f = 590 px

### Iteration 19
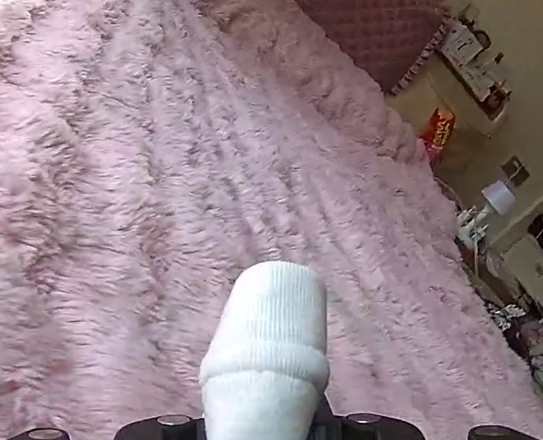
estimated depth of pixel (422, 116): 2.0 m
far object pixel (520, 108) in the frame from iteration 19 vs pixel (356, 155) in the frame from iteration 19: pixel (520, 108) in the frame from iteration 19
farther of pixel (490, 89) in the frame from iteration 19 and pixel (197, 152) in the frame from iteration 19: pixel (490, 89) in the frame from iteration 19

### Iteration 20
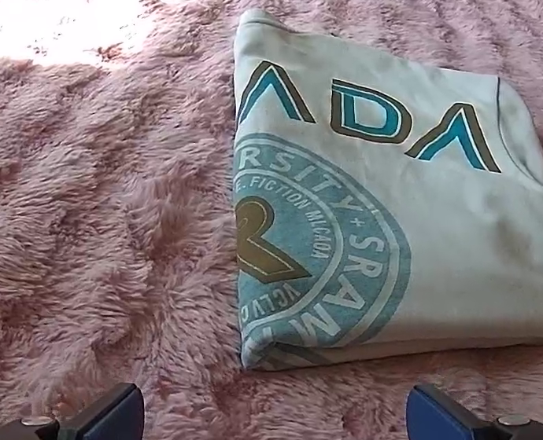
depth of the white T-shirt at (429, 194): 0.4 m
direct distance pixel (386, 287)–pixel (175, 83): 0.3 m
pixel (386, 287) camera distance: 0.3 m
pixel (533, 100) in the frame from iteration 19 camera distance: 2.5 m
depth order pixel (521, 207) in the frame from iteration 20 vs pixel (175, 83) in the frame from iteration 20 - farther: pixel (175, 83) in the frame from iteration 20

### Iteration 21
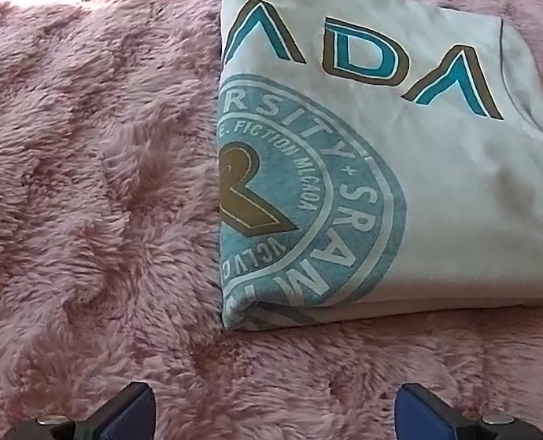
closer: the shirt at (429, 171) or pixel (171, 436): pixel (171, 436)
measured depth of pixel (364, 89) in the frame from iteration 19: 1.6 m
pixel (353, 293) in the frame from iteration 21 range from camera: 0.3 m
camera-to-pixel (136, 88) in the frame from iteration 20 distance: 0.5 m
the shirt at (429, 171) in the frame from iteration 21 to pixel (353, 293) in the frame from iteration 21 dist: 0.1 m
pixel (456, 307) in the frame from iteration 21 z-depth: 0.3 m
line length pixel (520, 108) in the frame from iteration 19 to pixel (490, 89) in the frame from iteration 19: 0.4 m
